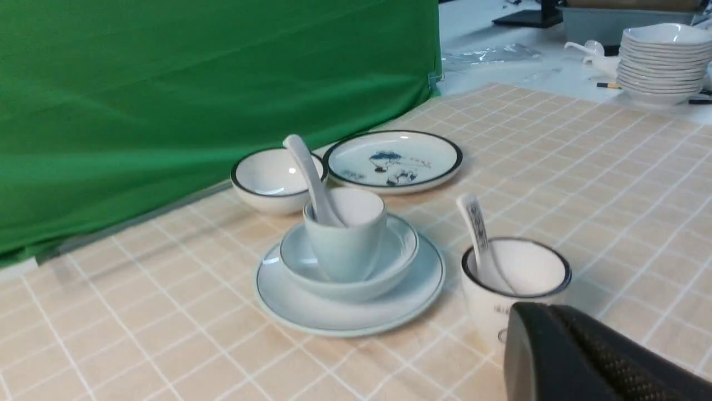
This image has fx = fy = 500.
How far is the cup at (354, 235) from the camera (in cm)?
43.4
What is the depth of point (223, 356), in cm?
41.1
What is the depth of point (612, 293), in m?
0.450
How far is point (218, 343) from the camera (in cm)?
42.4
